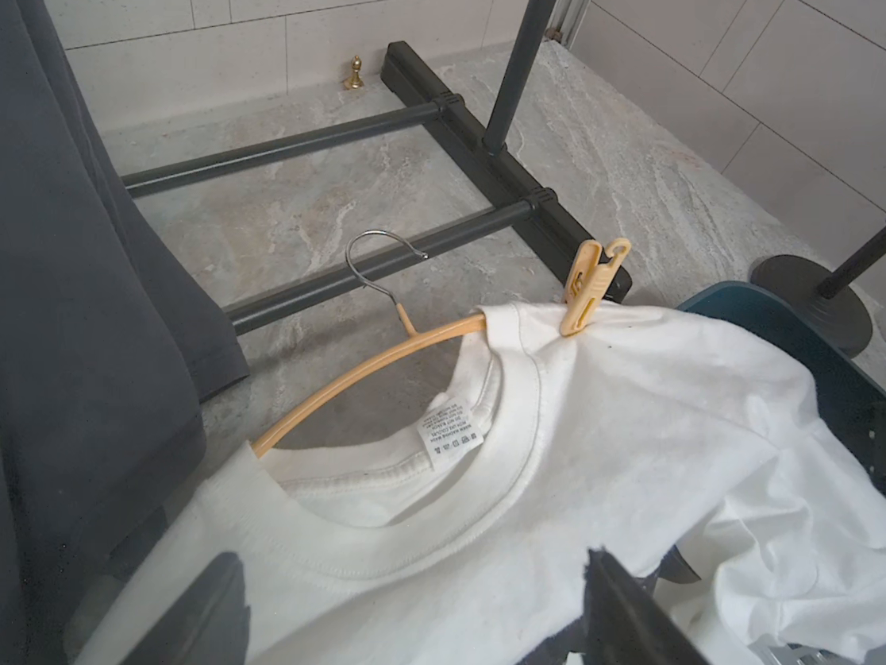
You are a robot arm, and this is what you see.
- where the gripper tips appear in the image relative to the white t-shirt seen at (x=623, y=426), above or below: below
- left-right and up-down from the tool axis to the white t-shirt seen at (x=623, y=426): right: 11 centimetres / down: 11 centimetres
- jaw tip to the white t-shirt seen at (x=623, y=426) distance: 22 centimetres
